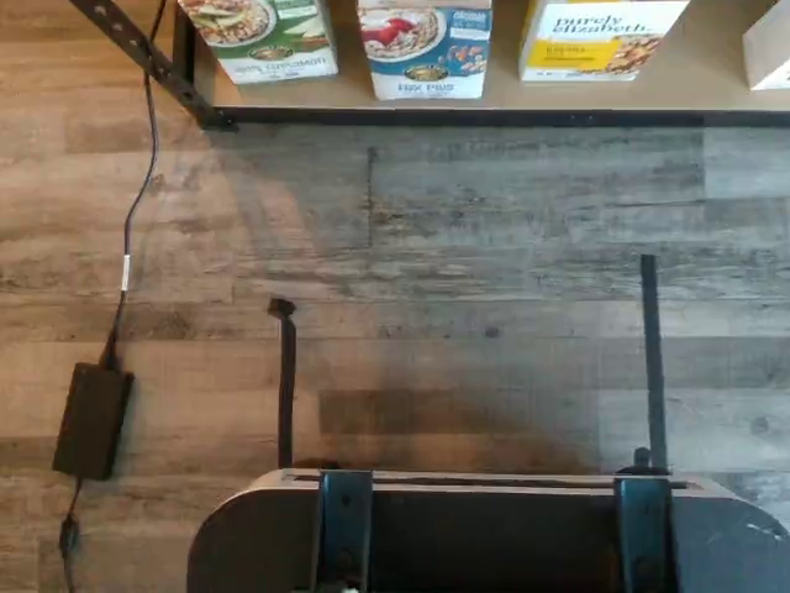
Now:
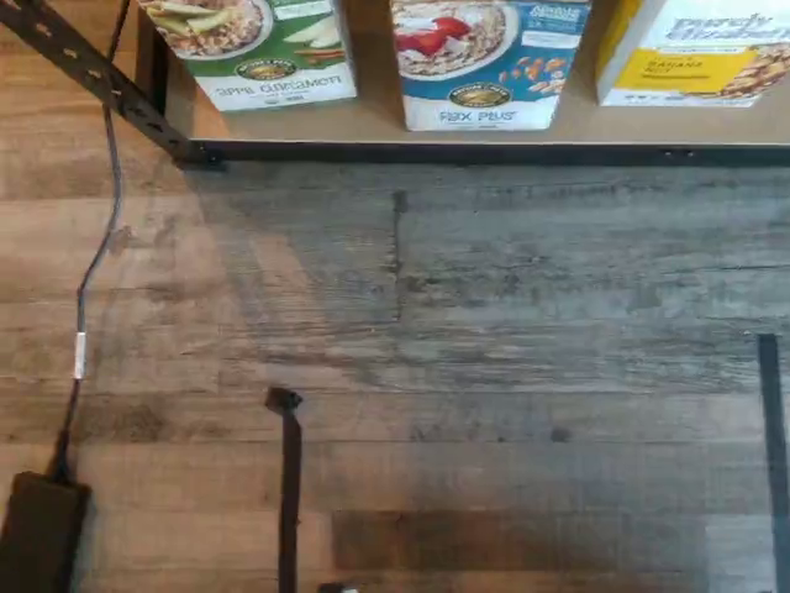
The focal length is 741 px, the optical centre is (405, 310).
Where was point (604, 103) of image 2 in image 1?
[523, 78]
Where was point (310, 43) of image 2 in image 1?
[303, 35]
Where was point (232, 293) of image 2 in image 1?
[243, 226]
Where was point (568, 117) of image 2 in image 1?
[496, 90]
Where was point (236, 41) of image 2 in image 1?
[249, 33]
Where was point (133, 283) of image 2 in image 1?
[166, 218]
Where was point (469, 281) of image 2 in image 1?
[425, 216]
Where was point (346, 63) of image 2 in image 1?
[329, 48]
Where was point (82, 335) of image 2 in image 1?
[127, 257]
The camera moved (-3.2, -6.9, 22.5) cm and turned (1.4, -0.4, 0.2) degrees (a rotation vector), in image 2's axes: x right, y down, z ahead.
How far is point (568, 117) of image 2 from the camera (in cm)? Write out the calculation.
In image 1: (496, 90)
Lens distortion: small
Corrected for the turn = (496, 90) rotated by (-1.4, 0.4, -0.2) degrees = (500, 109)
Parallax in x = 500 - 568 = -68 px
Pixels from centre = 500 - 405 = 95 px
Depth = (focal length × move right - pixels from centre × move ahead) / parallax = (741 × (-3.2) - 95 × 22.5) / (-68) = (-2371.2 - 2137.5) / (-68) = -4508.7 / (-68) = 66.3 cm
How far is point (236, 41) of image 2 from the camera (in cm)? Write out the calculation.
In image 1: (249, 33)
Lens distortion: small
Corrected for the turn = (249, 33) rotated by (-1.4, 0.4, -0.2) degrees = (255, 54)
Parallax in x = 255 - 236 = 19 px
Pixels from centre = 255 - 405 = -150 px
Depth = (focal length × move right - pixels from centre × move ahead) / parallax = (741 × (-3.2) - (-150) × 22.5) / 19 = (-2371.2 - (-3375)) / 19 = 1003.8 / 19 = 52.8 cm
